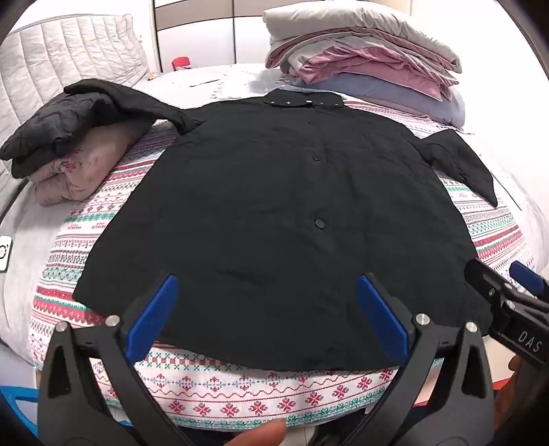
Find the distance between the large black button-front coat near (275, 213) and point (189, 248).
Around 12.4 cm.
Which would the camera see as farther away: the large black button-front coat near (275, 213) or point (189, 248)?
My answer is the large black button-front coat near (275, 213).
what's the real distance point (411, 235) to point (166, 367)
Around 36.2 cm, point to point.
